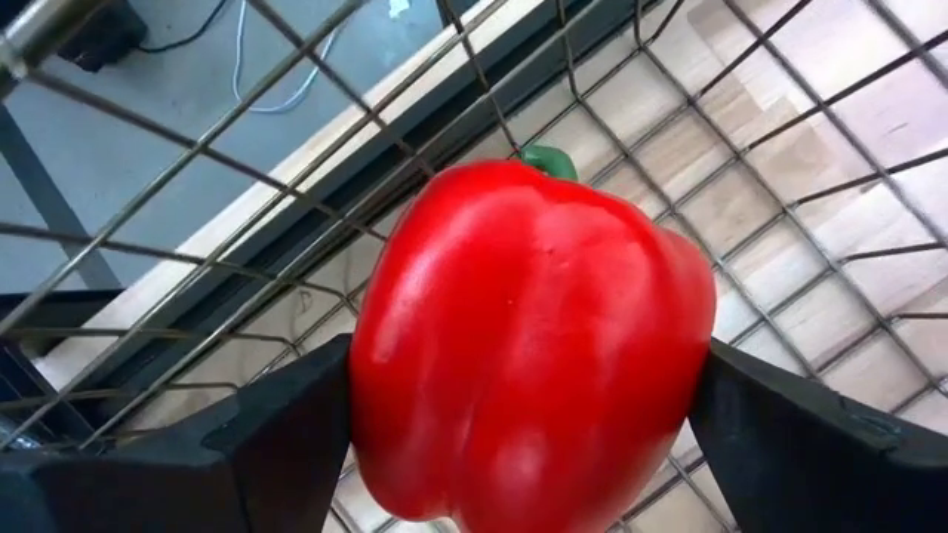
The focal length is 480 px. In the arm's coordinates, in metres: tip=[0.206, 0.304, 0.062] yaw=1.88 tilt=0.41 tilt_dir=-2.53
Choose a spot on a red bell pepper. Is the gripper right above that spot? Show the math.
Red bell pepper: at (528, 341)
Spot straight below the gripper: (522, 354)
Error right in the picture ≈ 0.003 m
Error up in the picture ≈ 0.005 m
Picture right, in the arm's axes = (cos(yaw), sin(yaw)) = (cos(1.88), sin(1.88)) = (-0.304, 0.953)
Picture up, in the arm's axes = (-sin(yaw), cos(yaw)) = (-0.953, -0.304)
Move = error right × picture right + error up × picture up = 0.003 × (-0.304, 0.953) + 0.005 × (-0.953, -0.304) = (-0.006, 0.001) m
Target = tip + move = (0.206, 0.304) + (-0.006, 0.001) = (0.200, 0.305) m
Length of the move = √((-0.006)² + 0.001²) = 0.006 m
Lined up (within 0.02 m)? 0.006 < 0.02, so yes
